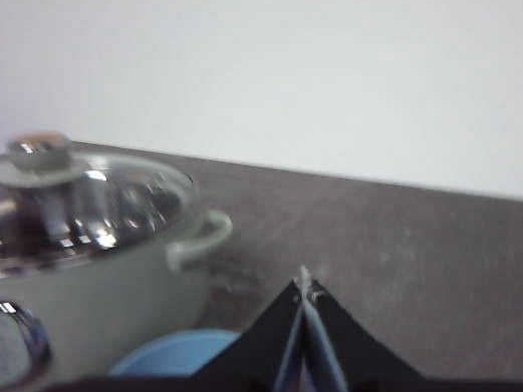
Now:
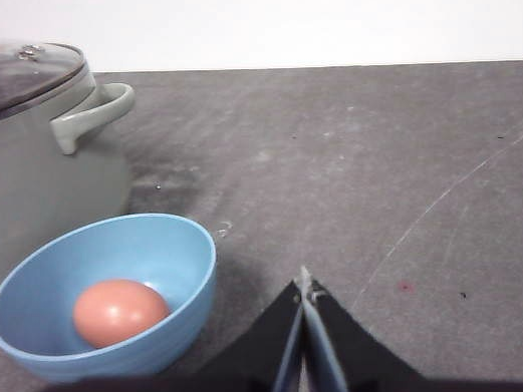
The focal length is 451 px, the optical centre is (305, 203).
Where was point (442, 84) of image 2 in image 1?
[497, 220]
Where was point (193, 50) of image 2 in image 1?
[271, 150]
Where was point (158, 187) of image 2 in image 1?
[227, 290]
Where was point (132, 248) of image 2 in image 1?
hidden
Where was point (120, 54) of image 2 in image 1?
[208, 144]
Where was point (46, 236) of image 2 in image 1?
[142, 340]
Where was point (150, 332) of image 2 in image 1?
out of view
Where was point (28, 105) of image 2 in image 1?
[153, 236]
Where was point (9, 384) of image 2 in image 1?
out of view
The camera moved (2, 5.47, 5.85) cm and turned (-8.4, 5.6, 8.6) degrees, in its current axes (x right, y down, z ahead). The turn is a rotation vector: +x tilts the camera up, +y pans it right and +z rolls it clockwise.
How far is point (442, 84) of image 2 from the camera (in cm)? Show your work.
Same point in image 1: (497, 220)
Lens distortion: small
Corrected for the turn = (497, 220) rotated by (8.4, -5.6, -8.6) degrees = (444, 129)
Disparity in y = 129 - 84 = 45 px
Pixels from centre = 129 - 203 = -74 px
Depth = (focal length * move down - pixels from centre * move ahead) / disparity = (451 * 5.47 - (-74) * 5.85) / 45 = (2466.97 - (-432.9)) / 45 = 2899.87 / 45 = 64.4 cm
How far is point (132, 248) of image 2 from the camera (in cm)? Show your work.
Same point in image 1: hidden, so can't triangulate
Depth by eye: about 31.0 cm
